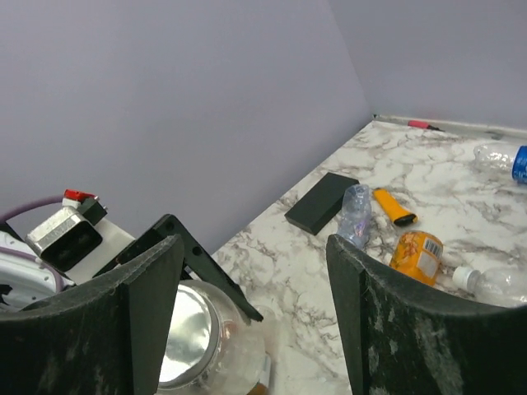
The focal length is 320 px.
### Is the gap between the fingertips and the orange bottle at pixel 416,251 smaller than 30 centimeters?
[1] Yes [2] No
[2] No

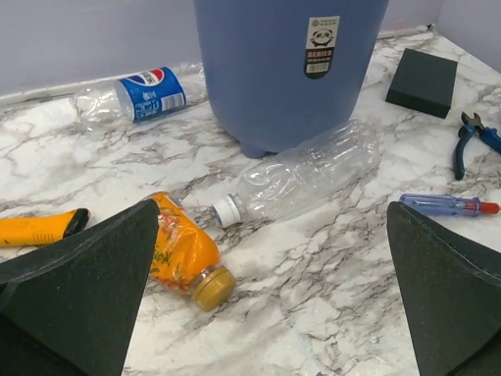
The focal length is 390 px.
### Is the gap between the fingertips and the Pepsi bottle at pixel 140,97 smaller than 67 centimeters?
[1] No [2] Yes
[2] Yes

